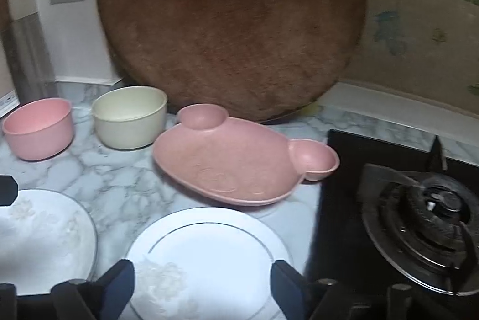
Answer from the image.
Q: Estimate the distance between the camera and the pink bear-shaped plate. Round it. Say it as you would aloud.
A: forty-five centimetres
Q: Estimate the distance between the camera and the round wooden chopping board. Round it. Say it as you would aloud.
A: forty-one centimetres
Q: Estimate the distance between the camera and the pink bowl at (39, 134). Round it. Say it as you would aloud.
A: forty-four centimetres
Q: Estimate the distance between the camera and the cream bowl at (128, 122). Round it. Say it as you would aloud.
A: forty-four centimetres
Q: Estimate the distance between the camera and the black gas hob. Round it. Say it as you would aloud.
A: thirty centimetres
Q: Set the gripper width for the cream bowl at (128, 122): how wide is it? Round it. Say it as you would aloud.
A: ten centimetres
